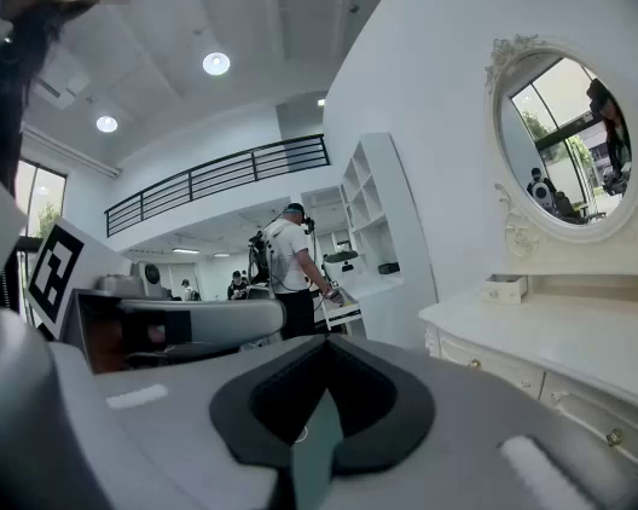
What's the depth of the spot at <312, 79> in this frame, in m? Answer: The camera is 2.981 m from the spot at <312, 79>.
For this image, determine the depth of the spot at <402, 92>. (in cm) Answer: The spot at <402, 92> sits about 88.6 cm away.
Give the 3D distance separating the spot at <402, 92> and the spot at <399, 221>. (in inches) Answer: Best guess: 35.8 in.
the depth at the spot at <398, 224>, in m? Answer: Its depth is about 1.195 m.
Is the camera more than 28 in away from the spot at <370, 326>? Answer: yep
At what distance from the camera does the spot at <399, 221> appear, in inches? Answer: 47.1 in, roughly.
